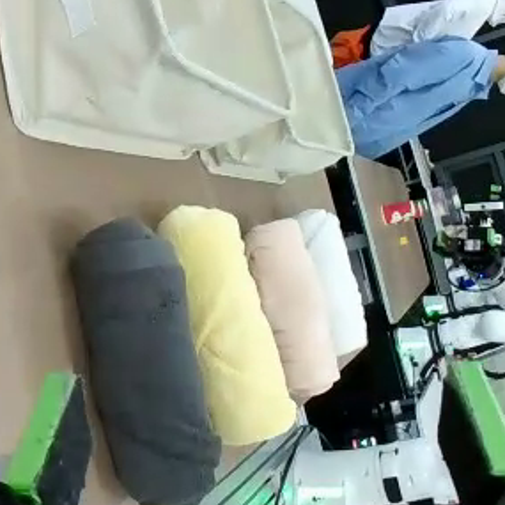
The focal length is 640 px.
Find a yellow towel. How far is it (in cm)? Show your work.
Position in the image: (243, 376)
Endpoints: (188, 206), (261, 439)
Size in pixels = √((261 - 188)² + (439 - 206)²) = 244 px
True size ≈ 21.8 cm
Depth = focal length · true size / size in pixels = 640 · 21.8 / 244 = 57.2 cm
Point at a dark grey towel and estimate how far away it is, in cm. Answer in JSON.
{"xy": [144, 380], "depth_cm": 42.3}
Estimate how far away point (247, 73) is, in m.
0.681
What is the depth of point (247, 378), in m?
0.552
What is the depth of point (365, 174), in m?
2.252
